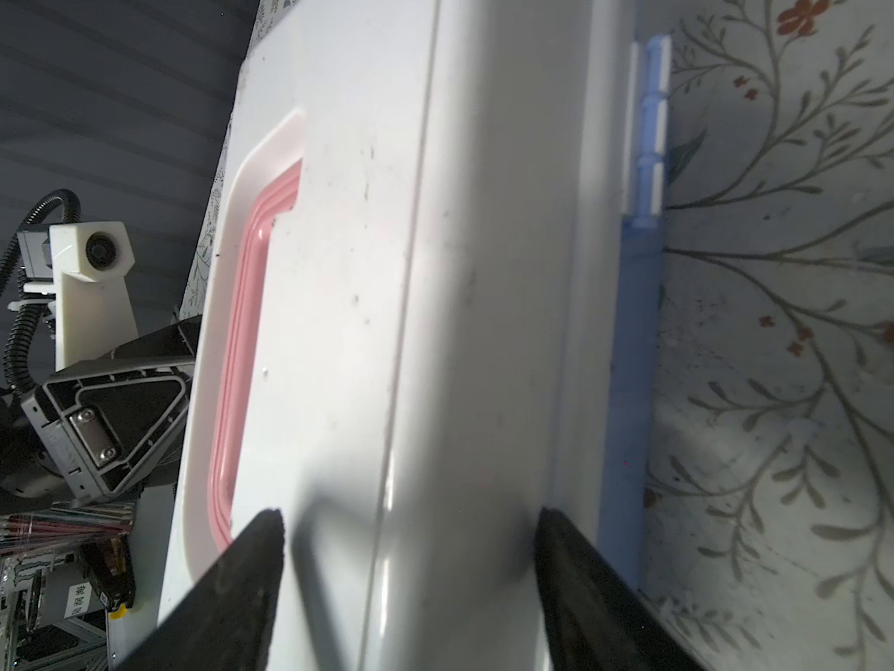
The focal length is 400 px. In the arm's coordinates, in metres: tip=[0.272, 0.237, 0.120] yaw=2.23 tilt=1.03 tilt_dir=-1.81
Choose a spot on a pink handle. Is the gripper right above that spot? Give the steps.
Pink handle: pixel (236, 389)
Going straight down, the gripper lands at: (406, 532)
Gap right in the picture ~ -0.086 m
Gap up in the picture ~ 0.035 m
Picture right, in the arm's axes = (cos(yaw), sin(yaw)) = (cos(2.23), sin(2.23)) = (-0.612, 0.790)
Picture up, in the arm's axes = (-sin(yaw), cos(yaw)) = (-0.790, -0.612)
Move = gap right * picture right + gap up * picture up = -0.086 * (-0.612, 0.790) + 0.035 * (-0.790, -0.612) = (0.025, -0.089) m
Goal = tip + move = (0.272, 0.237) + (0.025, -0.089) = (0.297, 0.148) m
Length of the move = sqrt(0.025**2 + (-0.089)**2) = 0.092 m
Lined up (within 0.02 m)? 0.092 >= 0.02, so no
